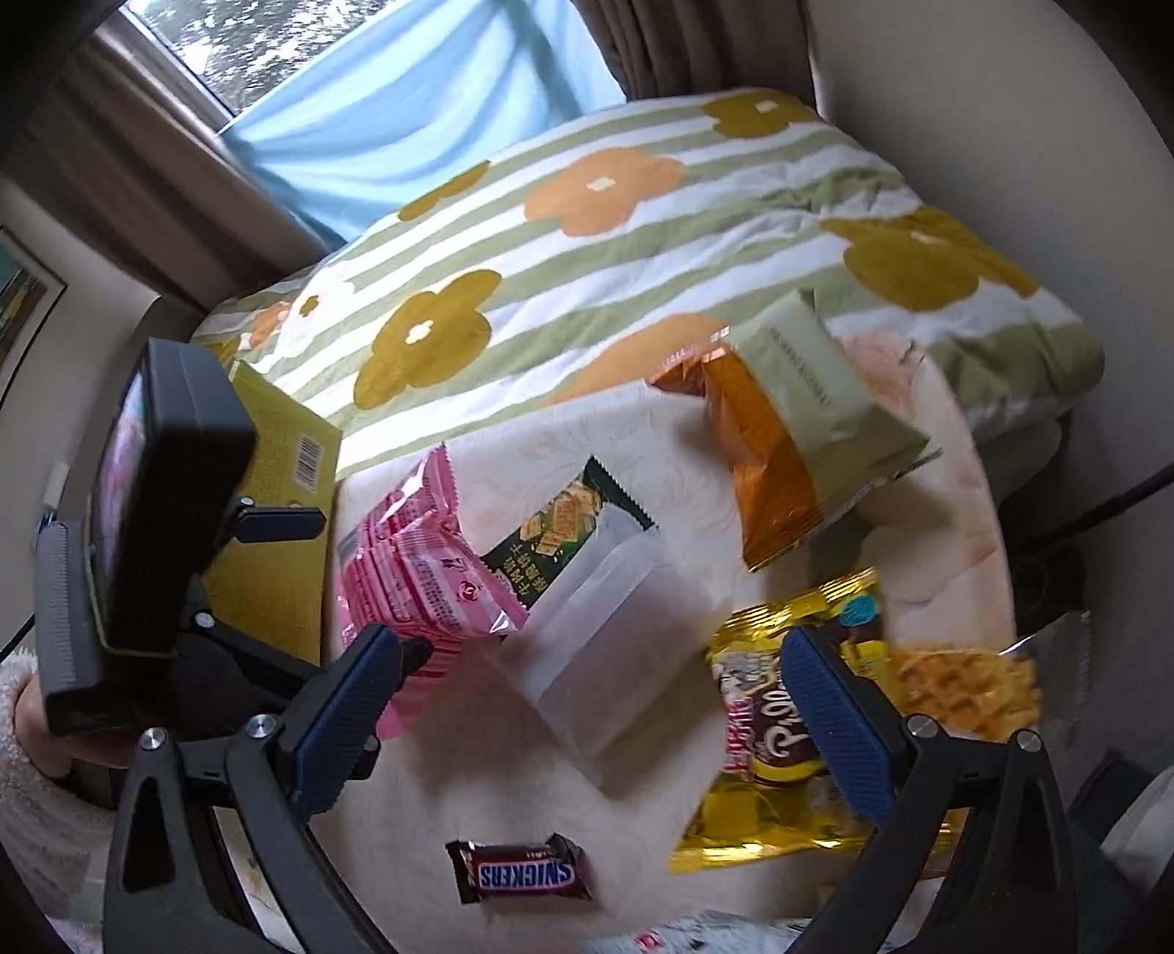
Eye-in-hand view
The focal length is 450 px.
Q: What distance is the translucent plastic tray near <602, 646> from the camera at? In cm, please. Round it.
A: About 18 cm.
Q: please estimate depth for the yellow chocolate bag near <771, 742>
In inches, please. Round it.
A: About 4 in.
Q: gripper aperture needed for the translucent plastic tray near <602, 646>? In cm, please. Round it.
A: About 7 cm.
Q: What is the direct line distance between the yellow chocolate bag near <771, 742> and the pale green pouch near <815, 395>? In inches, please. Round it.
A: About 5 in.
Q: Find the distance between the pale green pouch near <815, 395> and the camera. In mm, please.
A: About 162 mm.
